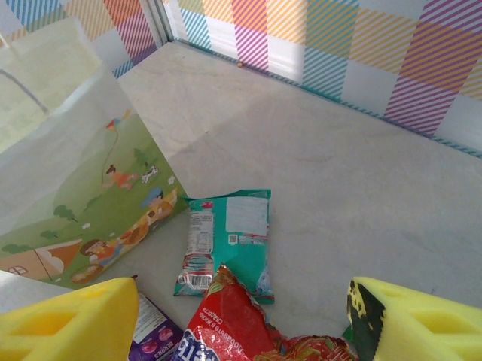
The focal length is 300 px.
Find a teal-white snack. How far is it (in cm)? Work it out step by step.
Pixel: (228, 223)
Edge pixels: (187, 246), (266, 246)
Size in the image = 266 - 187 = 79 px
Real size ≈ 10.7 cm
Depth = focal length · real size / size in the image = 300 · 10.7 / 79 = 40.6 cm
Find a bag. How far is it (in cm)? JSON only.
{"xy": [89, 183], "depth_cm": 29.2}
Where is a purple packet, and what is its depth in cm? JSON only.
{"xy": [158, 336], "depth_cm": 34.6}
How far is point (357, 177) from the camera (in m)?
0.467
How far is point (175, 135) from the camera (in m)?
0.575
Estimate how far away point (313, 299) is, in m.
0.376
